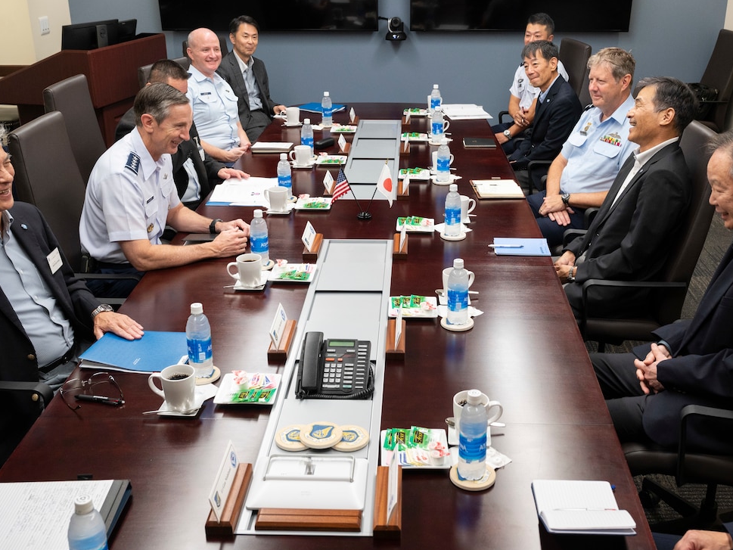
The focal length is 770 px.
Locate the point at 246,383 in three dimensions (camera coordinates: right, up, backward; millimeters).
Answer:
(-300, -270, -1930)

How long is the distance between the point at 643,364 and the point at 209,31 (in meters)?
3.38

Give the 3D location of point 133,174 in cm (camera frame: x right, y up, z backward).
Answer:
(-86, 37, -286)

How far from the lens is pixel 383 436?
171 centimetres

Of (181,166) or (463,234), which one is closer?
(463,234)

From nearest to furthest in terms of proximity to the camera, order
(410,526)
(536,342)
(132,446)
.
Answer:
(410,526), (132,446), (536,342)

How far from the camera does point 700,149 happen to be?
2.73m

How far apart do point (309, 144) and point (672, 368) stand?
2628 mm

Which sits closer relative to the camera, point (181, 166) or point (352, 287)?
point (352, 287)

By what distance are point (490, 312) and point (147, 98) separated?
1.55m

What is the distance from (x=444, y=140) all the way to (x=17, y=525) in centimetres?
337

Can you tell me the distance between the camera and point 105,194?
2821 millimetres

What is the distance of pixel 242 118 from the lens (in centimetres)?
549

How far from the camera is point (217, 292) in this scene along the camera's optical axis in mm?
2509

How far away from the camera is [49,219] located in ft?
9.58

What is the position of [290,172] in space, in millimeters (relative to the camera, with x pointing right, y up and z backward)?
(-363, 492, -3700)

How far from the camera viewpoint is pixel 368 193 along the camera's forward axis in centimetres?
348

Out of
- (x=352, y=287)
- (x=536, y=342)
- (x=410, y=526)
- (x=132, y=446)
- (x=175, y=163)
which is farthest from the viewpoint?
(x=175, y=163)

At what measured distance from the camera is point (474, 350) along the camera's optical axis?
209 centimetres

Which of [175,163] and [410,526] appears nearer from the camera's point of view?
[410,526]

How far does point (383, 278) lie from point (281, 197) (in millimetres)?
823

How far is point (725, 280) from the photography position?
2.14m

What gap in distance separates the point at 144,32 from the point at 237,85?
190 centimetres
